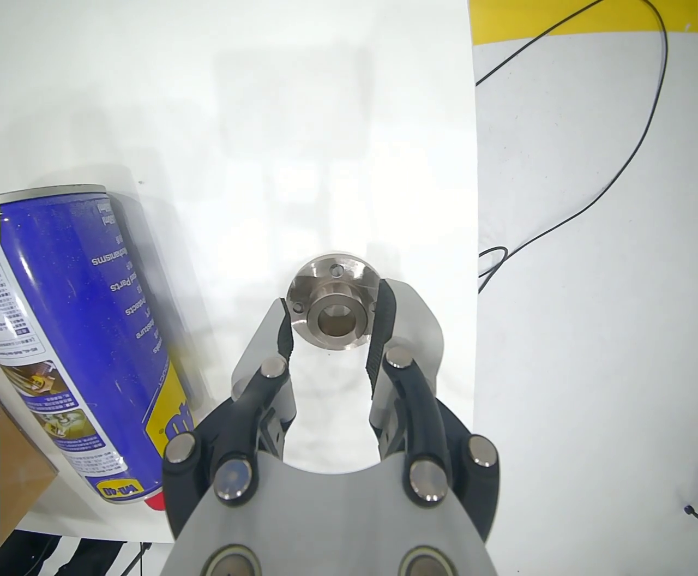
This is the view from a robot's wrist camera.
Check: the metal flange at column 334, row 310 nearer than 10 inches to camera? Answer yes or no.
yes
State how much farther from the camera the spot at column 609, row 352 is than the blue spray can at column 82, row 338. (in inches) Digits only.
27.6
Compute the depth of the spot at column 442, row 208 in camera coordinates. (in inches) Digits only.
5.3
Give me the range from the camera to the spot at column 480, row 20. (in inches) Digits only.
20.6
